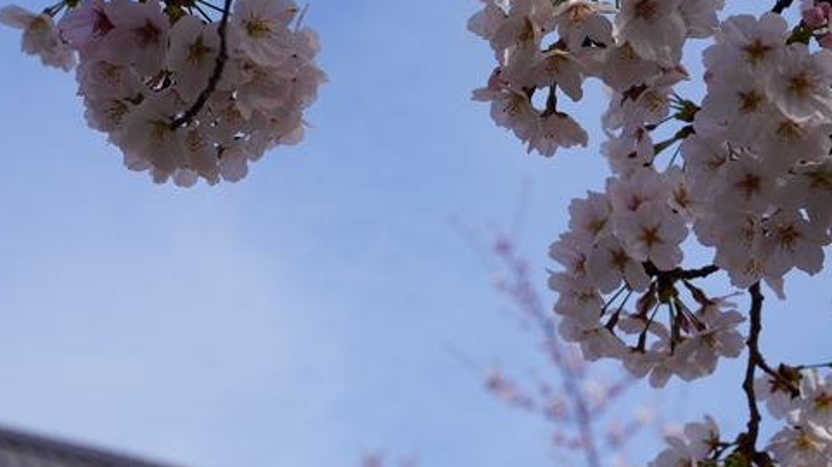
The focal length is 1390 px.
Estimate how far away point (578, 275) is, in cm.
71.9
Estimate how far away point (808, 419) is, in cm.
74.5
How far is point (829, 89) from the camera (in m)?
0.627
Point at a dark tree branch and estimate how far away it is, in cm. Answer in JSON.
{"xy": [751, 367], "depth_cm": 74.8}
